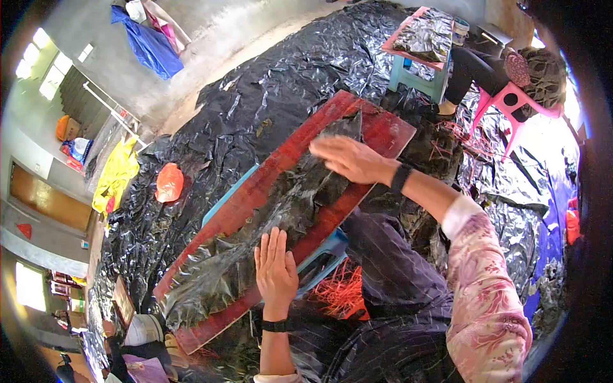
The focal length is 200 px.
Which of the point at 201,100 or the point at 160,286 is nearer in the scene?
the point at 160,286

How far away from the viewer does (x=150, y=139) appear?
5.067 ft

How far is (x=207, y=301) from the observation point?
0.40 meters

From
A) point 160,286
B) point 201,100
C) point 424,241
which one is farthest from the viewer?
point 201,100

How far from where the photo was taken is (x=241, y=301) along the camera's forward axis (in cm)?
38.1

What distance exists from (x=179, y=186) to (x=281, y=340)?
3.796 ft

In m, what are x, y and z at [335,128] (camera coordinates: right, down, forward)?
(0.104, -0.152, 0.466)

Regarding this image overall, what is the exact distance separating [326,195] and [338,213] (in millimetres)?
46

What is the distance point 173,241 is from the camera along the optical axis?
1.04m

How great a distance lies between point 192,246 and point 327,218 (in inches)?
14.67

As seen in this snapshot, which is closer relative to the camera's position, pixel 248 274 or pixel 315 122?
pixel 248 274

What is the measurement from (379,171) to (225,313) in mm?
461

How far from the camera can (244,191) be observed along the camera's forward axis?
48.7 centimetres

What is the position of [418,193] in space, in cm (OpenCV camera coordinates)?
(21.4, 0.6, 28.9)

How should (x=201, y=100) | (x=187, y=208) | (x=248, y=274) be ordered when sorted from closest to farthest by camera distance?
(x=248, y=274) → (x=187, y=208) → (x=201, y=100)

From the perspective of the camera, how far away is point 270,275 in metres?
0.36

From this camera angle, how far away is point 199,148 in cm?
125.8

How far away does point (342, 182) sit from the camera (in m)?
0.41

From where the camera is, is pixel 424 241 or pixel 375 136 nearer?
pixel 375 136

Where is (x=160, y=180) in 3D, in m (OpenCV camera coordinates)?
(-0.893, -0.059, 1.103)

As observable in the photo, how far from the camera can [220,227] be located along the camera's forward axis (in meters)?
0.47

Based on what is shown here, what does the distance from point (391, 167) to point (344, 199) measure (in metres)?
0.12

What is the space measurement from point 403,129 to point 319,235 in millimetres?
329
